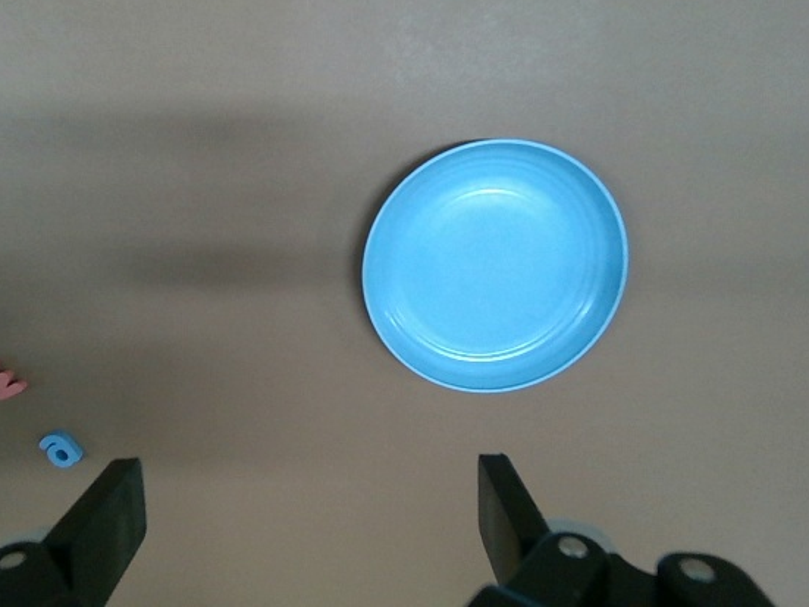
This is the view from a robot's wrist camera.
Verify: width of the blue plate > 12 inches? no
